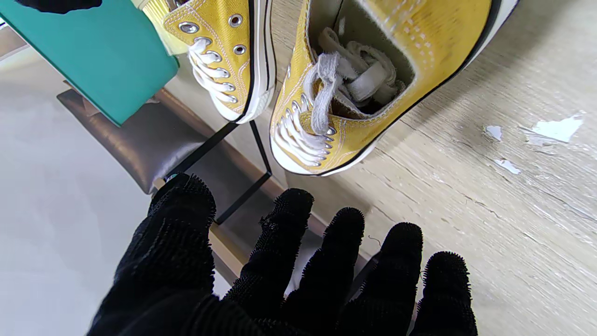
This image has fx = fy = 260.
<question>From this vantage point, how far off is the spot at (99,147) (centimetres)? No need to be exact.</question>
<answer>The depth is 58cm.</answer>
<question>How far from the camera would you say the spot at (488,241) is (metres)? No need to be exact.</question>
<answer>0.19m from the camera.</answer>
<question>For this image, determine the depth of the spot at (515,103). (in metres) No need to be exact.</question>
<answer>Approximately 0.11m.</answer>
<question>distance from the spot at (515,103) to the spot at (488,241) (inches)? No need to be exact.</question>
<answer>About 5in, straight-line.</answer>
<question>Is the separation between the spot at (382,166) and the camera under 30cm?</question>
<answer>yep</answer>
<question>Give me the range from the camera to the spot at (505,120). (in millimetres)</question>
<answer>About 121mm.</answer>
